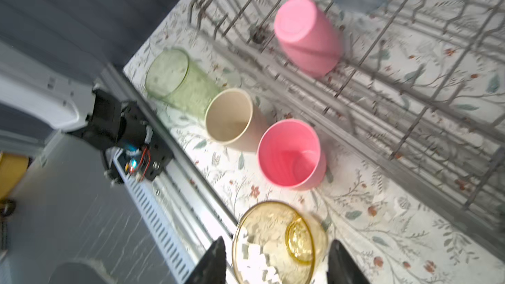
| the beige cup depth along approach from the jaw tips (inches) | 11 |
| the beige cup L/R of the gripper | left |
